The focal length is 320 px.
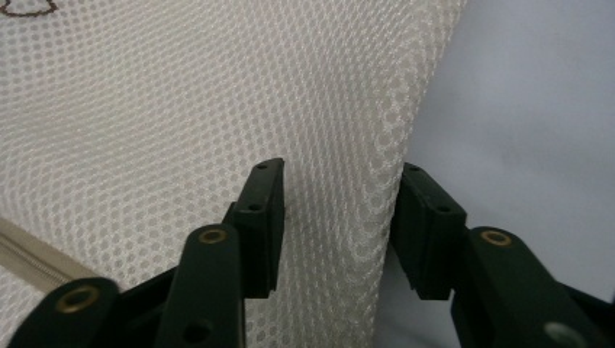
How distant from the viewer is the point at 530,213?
0.360 ft

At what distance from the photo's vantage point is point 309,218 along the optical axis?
3.82 inches

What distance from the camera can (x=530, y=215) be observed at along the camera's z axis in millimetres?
110

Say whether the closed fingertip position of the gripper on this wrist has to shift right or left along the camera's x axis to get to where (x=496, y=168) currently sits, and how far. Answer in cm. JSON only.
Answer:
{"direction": "right", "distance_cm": 6.1}

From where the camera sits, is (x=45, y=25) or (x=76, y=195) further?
(x=45, y=25)

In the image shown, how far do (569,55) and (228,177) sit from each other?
0.142 m

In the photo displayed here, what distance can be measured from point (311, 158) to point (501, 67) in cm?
8.9

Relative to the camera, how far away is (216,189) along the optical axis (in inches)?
4.04

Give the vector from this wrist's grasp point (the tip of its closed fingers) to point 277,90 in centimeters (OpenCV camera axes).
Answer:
(-2.0, -3.7, 0.4)

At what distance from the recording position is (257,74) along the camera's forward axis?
0.119m

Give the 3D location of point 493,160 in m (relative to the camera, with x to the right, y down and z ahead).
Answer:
(0.069, -0.005, 0.116)

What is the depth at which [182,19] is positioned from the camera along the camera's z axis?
132 mm

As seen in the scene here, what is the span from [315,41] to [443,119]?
0.057 metres

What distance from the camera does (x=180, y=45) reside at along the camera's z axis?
0.129m

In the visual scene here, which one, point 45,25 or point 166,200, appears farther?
point 45,25

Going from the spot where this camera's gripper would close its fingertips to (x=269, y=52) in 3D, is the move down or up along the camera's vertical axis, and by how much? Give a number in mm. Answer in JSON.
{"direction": "up", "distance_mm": 53}

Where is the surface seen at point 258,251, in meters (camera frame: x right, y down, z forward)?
(-0.011, 0.017, 0.070)

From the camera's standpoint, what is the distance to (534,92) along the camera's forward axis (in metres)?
0.122

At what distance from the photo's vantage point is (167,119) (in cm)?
11.7

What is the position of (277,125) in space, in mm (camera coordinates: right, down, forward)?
(-10, -17, 110)

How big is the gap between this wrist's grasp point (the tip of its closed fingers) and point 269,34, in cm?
6.7

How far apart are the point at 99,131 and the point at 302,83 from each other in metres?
0.080

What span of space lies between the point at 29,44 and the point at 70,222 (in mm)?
84

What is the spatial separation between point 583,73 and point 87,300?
173 millimetres
